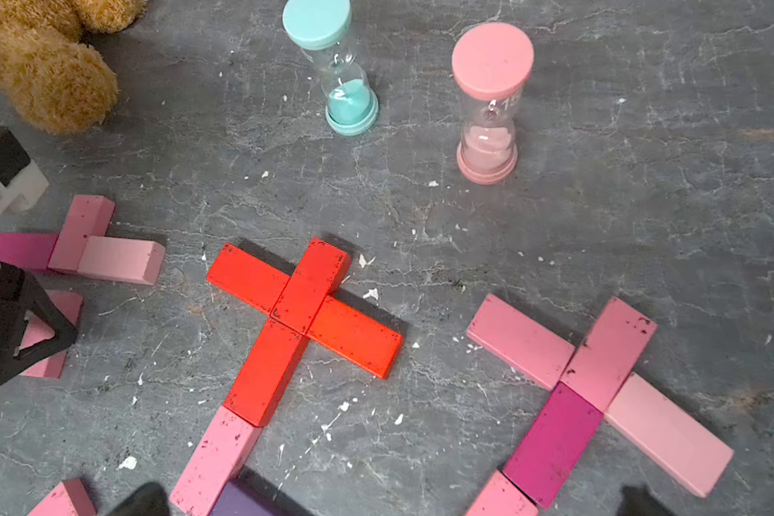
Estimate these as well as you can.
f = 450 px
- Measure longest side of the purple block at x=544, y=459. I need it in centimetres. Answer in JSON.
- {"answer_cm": 6.0}
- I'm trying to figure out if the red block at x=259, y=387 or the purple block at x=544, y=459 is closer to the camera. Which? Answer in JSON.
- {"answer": "purple block"}
